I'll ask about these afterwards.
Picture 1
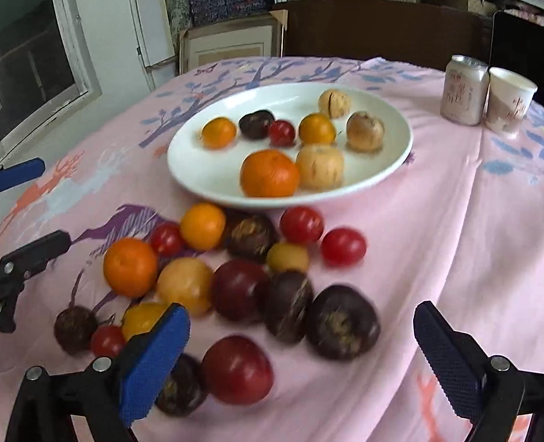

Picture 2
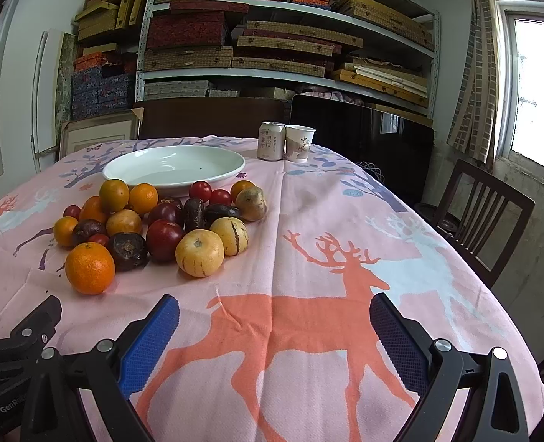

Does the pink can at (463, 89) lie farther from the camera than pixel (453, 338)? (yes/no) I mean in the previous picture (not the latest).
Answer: Yes
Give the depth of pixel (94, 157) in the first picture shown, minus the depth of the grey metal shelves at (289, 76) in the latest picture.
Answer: -77.1 cm
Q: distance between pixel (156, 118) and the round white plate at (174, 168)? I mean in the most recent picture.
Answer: About 99.6 cm
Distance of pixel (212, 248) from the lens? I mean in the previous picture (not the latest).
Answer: About 21.3 cm
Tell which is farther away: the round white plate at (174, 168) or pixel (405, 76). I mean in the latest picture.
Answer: Pixel (405, 76)
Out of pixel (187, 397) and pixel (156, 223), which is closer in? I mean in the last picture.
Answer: Pixel (187, 397)
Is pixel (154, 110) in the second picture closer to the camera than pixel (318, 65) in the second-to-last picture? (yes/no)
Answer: No
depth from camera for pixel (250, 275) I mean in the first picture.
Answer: About 16.3 cm
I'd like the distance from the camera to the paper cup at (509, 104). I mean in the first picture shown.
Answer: About 23.7 cm
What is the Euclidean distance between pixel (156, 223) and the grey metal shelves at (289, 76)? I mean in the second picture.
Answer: About 128.8 cm
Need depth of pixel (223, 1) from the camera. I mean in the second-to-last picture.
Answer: About 116.0 cm
